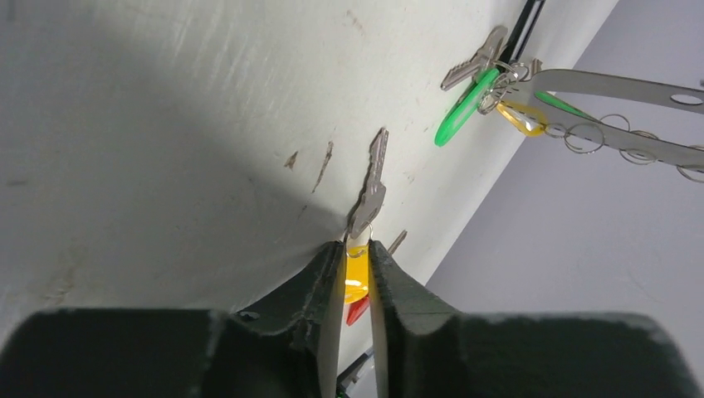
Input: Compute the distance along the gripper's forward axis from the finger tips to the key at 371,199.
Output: 0.7 inches
